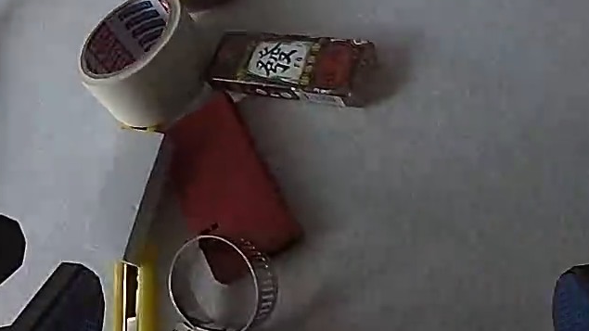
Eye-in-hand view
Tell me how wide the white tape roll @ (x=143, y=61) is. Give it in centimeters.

4.9 centimeters or so.

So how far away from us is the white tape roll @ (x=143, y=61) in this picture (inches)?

It's 8.0 inches away.

